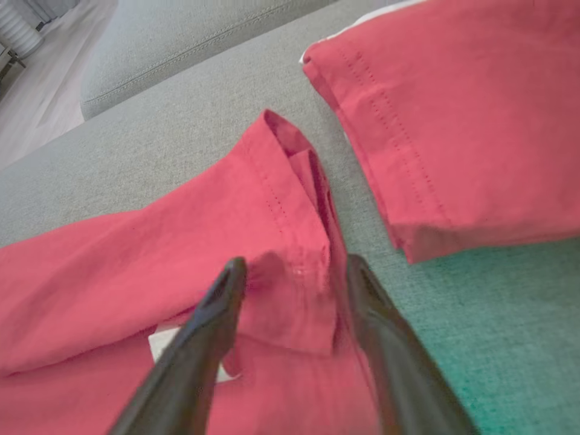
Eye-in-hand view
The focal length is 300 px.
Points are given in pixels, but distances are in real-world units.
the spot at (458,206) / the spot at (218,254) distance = 9.3 centimeters
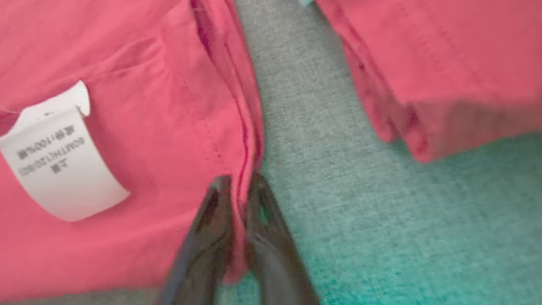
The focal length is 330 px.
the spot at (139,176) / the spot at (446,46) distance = 9.3 centimeters
